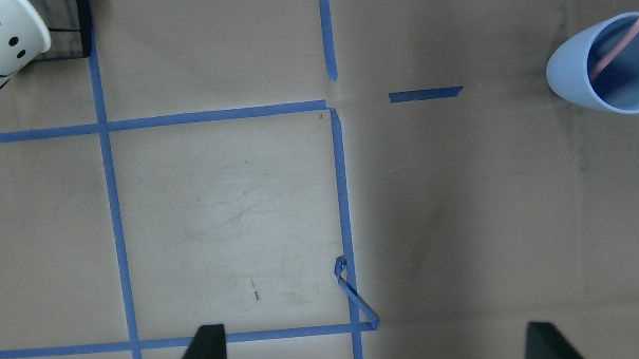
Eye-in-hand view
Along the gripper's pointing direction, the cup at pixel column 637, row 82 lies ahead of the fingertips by 26.8 centimeters.
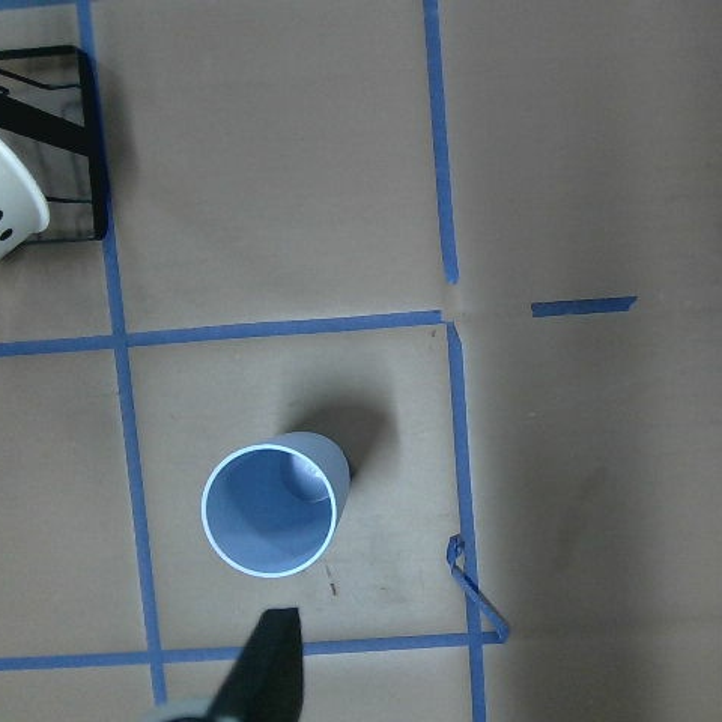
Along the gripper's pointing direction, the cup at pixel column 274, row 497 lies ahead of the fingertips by 32.3 centimeters.
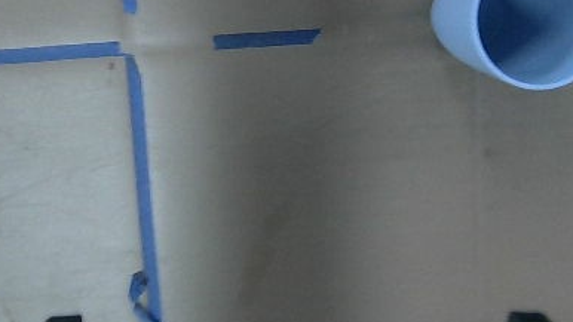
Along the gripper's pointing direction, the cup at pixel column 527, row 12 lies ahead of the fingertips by 29.6 centimeters.
